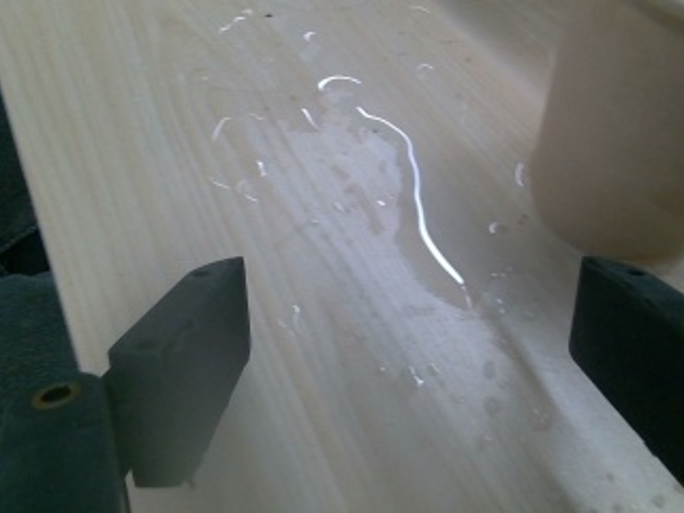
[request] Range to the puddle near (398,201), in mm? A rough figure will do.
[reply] 150 millimeters.
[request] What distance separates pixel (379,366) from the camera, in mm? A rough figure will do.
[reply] 128 millimeters.
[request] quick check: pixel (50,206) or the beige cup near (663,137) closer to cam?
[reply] The beige cup near (663,137).
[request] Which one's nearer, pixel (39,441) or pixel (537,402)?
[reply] Pixel (39,441).
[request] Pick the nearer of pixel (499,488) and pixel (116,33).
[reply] Pixel (499,488).
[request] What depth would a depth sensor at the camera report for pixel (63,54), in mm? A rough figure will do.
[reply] 201 millimeters.
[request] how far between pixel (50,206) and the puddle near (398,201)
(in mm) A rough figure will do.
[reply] 120 millimeters.
